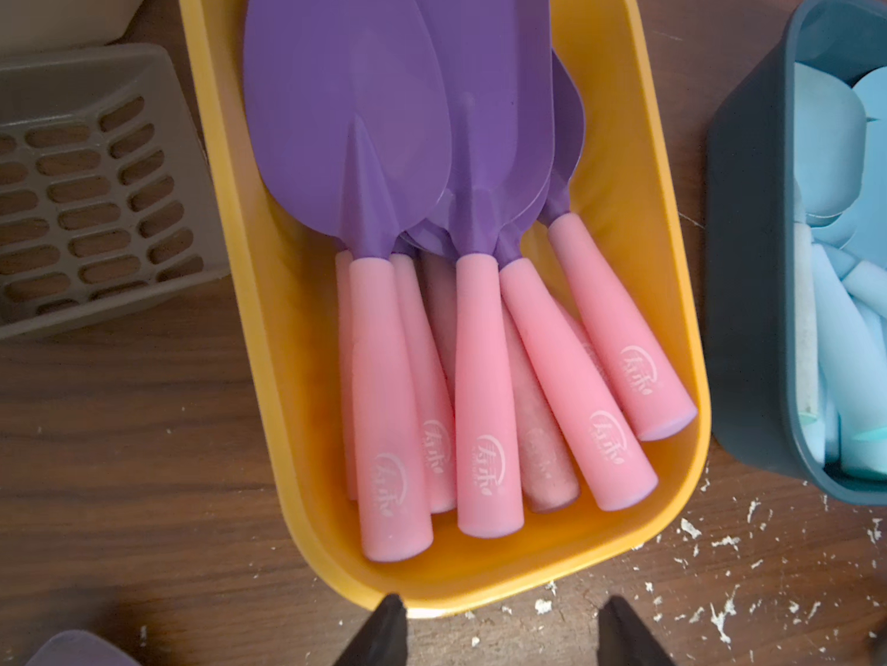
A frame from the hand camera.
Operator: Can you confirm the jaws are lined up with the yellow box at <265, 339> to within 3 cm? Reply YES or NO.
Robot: NO
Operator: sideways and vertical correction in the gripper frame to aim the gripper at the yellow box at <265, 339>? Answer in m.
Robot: Go 0.072 m to the left and 0.039 m up.
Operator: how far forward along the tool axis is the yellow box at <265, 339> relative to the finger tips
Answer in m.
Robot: 0.049 m or so.
